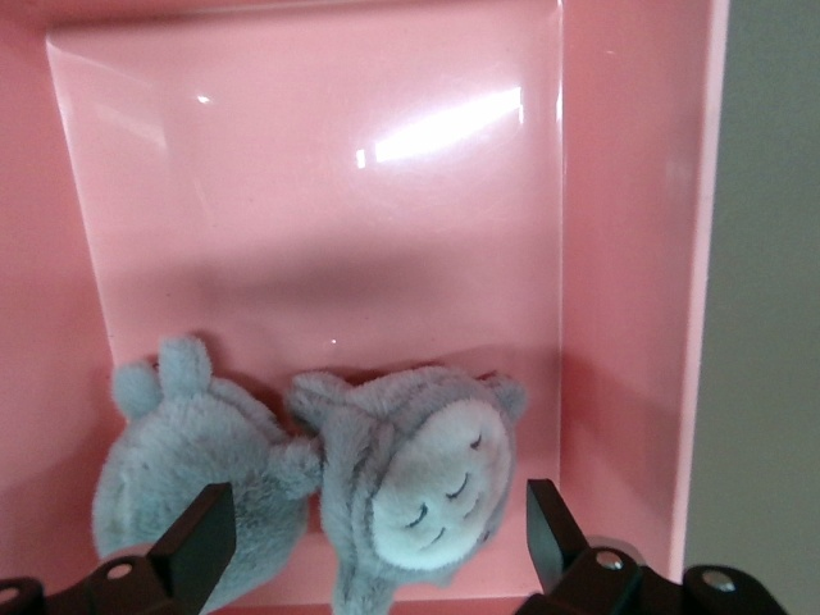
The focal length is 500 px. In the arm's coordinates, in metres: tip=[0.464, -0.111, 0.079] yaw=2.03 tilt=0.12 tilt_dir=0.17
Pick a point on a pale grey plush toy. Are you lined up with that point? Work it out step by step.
Pale grey plush toy: pixel (419, 441)
Where the gripper would land: (386, 449)
Error right in the picture: about 0.013 m
Error up in the picture: about 0.003 m
Picture right, in the arm's axes = (cos(yaw), sin(yaw)) = (cos(2.03), sin(2.03)) = (-0.443, 0.896)
Picture up, in the arm's axes = (-sin(yaw), cos(yaw)) = (-0.896, -0.443)
Move = error right * picture right + error up * picture up = 0.013 * (-0.443, 0.896) + 0.003 * (-0.896, -0.443) = (-0.008, 0.010) m
Goal = tip + move = (0.464, -0.111) + (-0.008, 0.010) = (0.456, -0.101) m
Distance to move = sqrt((-0.008)^2 + 0.010^2) = 0.013 m
Lined up (within 0.02 m)? 0.013 < 0.02, so yes
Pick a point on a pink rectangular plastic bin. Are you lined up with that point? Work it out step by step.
Pink rectangular plastic bin: pixel (351, 186)
Where the gripper would land: (386, 449)
Error right in the picture: about -0.018 m
Error up in the picture: about 0.099 m
Picture right, in the arm's axes = (cos(yaw), sin(yaw)) = (cos(2.03), sin(2.03)) = (-0.443, 0.896)
Picture up, in the arm's axes = (-sin(yaw), cos(yaw)) = (-0.896, -0.443)
Move = error right * picture right + error up * picture up = -0.018 * (-0.443, 0.896) + 0.099 * (-0.896, -0.443) = (-0.081, -0.060) m
Goal = tip + move = (0.464, -0.111) + (-0.081, -0.060) = (0.383, -0.171) m
Distance to move = sqrt((-0.081)^2 + (-0.060)^2) = 0.101 m
Lined up (within 0.02 m)? 0.101 >= 0.02, so no
